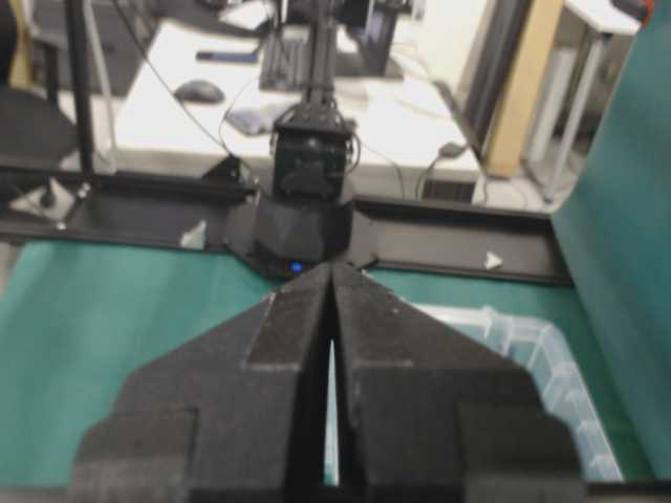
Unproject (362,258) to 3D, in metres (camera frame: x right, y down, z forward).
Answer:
(0.038, -0.002, 0.830)

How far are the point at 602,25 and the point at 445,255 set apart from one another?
4.309ft

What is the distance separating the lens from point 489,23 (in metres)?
1.90

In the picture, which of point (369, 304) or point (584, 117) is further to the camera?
point (584, 117)

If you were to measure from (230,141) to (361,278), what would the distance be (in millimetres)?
1031

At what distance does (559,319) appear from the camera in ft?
2.69

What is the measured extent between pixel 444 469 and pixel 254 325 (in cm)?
4.3

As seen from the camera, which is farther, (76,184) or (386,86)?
(386,86)

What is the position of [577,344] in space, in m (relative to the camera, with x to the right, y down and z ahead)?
(0.284, 0.097, 0.786)

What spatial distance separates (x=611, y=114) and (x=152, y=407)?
2.839 feet

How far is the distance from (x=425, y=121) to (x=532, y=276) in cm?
51.7

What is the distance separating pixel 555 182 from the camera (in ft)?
7.70

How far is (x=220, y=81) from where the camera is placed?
4.410ft

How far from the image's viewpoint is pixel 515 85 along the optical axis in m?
2.01

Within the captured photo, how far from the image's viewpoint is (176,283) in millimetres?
782

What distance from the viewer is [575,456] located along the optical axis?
0.08m

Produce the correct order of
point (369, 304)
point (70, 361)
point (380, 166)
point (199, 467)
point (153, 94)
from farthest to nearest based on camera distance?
point (153, 94)
point (380, 166)
point (70, 361)
point (369, 304)
point (199, 467)

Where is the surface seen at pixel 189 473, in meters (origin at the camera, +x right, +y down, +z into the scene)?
(-0.016, 0.024, 0.078)

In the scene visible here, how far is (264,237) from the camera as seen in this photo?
2.664 feet

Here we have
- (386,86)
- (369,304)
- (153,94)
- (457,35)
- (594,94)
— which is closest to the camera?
(369,304)

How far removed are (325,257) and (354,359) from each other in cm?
71.5

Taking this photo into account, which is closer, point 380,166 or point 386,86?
point 380,166

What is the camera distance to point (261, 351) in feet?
0.32
